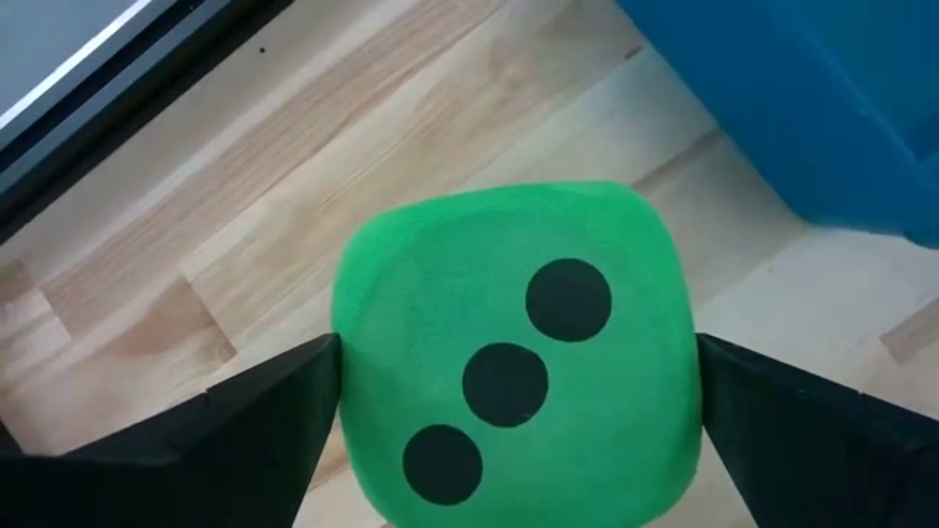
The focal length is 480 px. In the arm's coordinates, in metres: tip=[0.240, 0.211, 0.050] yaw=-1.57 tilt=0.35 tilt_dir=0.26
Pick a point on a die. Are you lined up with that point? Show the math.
Die: pixel (511, 373)
Spot straight below the gripper: (517, 350)
Gap right in the picture ≈ -0.002 m
Gap up in the picture ≈ -0.003 m
Picture right, in the arm's axes = (cos(yaw), sin(yaw)) = (cos(-1.57), sin(-1.57)) = (0.001, -1.000)
Picture up, in the arm's axes = (-sin(yaw), cos(yaw)) = (1.000, 0.001)
Move = gap right × picture right + gap up × picture up = -0.002 × (0.001, -1.000) + (-0.003) × (1.000, 0.001) = (-0.003, 0.002) m
Target = tip + move = (0.240, 0.211) + (-0.003, 0.002) = (0.237, 0.213) m
Distance to move = √((-0.003)² + 0.002²) = 0.004 m
Lined up (within 0.02 m)? 0.004 < 0.02, so yes
